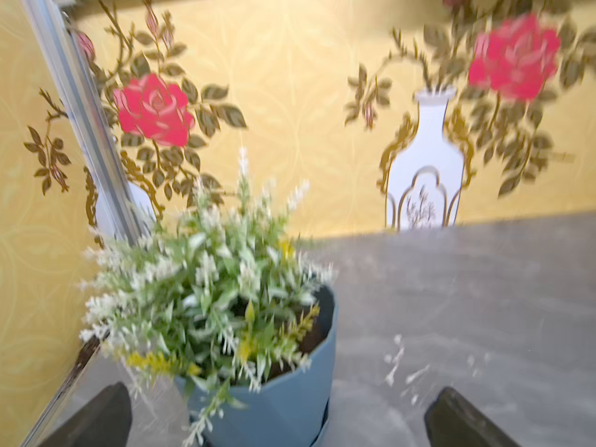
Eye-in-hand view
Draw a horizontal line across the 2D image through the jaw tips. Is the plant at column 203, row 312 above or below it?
above
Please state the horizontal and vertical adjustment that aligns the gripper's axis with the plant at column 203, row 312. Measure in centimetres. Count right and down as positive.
(-4.2, 4.0)
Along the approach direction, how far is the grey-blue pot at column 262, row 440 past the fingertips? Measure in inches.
2.6
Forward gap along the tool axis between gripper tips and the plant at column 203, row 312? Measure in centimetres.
8.4
